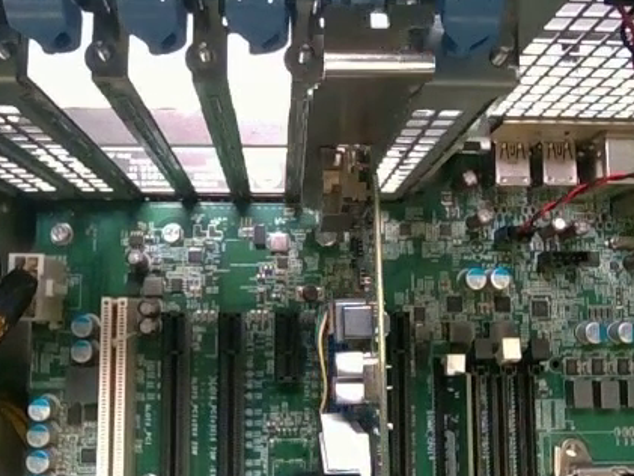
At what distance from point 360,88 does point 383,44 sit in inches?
0.40

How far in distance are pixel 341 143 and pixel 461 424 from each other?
122mm

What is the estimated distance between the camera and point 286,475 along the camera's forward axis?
214mm

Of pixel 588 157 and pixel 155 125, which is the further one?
pixel 588 157

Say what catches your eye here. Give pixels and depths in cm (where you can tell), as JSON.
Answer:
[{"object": "motherboard", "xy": [228, 264], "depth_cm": 22.6}, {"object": "gpu", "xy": [377, 339]}]

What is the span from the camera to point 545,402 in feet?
0.73

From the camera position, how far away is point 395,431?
0.715ft

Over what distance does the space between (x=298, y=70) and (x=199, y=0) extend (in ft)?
0.08

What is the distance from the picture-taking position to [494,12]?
11.4cm

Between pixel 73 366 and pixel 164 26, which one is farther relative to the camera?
pixel 73 366

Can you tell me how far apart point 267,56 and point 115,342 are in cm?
12.7

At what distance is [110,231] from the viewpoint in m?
0.23

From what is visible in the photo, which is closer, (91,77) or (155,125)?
(91,77)

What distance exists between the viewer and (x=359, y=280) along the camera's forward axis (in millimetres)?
228

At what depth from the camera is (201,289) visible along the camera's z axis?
0.22m

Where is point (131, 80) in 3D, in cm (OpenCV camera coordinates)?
(-3.9, -3.3, 12.6)

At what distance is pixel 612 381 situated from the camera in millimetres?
224

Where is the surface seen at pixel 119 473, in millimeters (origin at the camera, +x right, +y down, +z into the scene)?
(-69, 82, 200)
